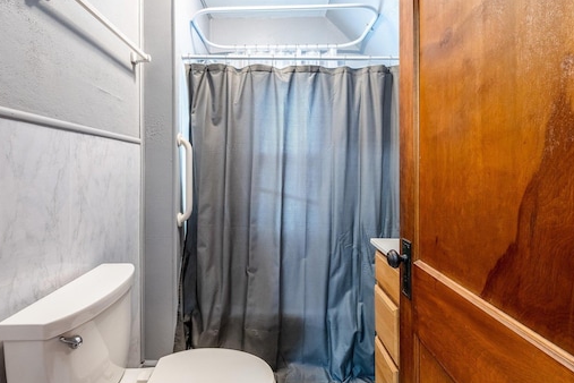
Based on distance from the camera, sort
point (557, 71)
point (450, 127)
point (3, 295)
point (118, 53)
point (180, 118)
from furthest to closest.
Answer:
point (180, 118), point (118, 53), point (3, 295), point (450, 127), point (557, 71)

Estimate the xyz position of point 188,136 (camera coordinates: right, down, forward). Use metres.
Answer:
(-0.53, -0.30, 1.64)

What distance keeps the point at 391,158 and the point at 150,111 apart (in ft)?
4.06

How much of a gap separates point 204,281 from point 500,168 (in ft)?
4.82

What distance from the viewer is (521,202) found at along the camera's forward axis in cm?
41

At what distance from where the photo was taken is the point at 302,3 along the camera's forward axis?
208 centimetres

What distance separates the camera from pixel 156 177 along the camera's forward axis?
4.84 ft

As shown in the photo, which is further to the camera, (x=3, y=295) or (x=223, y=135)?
(x=223, y=135)

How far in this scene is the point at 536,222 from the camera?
0.39 meters

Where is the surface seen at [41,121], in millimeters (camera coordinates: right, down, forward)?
(-640, -183, 791)

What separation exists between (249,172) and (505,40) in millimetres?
1302

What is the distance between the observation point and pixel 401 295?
0.80m

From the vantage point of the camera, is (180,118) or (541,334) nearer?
(541,334)

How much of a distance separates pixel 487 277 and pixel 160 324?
1507 mm

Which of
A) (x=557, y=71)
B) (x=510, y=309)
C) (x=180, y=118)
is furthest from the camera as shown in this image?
(x=180, y=118)

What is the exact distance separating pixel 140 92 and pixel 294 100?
75 cm

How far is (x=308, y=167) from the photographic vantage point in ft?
5.27

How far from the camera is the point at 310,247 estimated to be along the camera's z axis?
162 centimetres

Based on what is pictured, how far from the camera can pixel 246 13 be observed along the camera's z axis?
7.05 ft

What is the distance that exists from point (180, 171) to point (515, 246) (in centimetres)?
147

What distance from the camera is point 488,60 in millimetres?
460

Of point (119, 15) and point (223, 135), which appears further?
point (223, 135)

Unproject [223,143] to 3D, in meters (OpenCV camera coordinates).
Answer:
(-0.34, -0.26, 1.60)
